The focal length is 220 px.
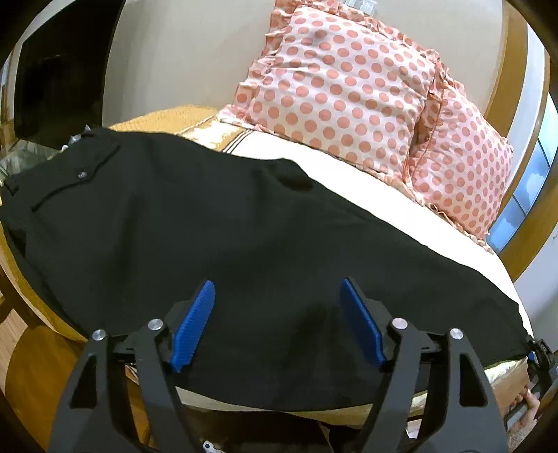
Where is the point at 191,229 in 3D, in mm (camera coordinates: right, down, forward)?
(-66, 1, 158)

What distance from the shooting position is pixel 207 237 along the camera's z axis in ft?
0.516

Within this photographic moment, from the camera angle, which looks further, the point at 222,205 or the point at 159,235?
the point at 222,205

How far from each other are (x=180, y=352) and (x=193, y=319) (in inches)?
0.79

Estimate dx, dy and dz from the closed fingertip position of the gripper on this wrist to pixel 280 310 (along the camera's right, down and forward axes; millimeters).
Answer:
(3, 19, 2)

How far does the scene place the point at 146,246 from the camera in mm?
129

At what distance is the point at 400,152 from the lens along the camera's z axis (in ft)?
1.464

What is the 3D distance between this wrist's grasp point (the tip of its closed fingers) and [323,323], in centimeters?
4.2

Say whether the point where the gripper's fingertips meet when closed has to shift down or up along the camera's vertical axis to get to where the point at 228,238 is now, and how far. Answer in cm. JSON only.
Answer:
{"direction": "up", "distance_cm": 2.7}

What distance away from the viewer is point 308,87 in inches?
15.64

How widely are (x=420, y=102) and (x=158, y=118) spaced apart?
628 mm

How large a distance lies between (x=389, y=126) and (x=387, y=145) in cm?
4.7

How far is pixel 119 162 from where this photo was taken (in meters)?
0.167

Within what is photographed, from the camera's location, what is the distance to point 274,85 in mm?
404

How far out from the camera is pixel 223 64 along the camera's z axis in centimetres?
48.2

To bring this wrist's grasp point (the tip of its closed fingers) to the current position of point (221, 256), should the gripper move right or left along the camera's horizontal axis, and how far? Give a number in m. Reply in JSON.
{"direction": "left", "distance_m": 0.039}

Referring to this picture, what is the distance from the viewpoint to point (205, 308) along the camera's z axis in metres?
0.099

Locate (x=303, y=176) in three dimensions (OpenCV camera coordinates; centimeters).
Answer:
(3.2, -6.3, 25.4)

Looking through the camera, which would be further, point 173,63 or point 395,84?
point 173,63

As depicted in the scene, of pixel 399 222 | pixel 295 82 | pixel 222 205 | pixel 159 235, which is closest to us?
pixel 159 235

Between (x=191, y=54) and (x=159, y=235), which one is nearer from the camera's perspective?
(x=159, y=235)

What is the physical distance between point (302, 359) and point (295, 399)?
0.085 feet

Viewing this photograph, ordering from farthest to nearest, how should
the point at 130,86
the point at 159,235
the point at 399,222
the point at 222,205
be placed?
1. the point at 130,86
2. the point at 399,222
3. the point at 222,205
4. the point at 159,235

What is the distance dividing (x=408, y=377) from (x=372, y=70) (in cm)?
56.1

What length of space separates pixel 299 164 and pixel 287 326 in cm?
28.7

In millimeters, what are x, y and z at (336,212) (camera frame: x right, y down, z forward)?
(63, -17, 223)

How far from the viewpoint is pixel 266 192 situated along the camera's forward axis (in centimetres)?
21.7
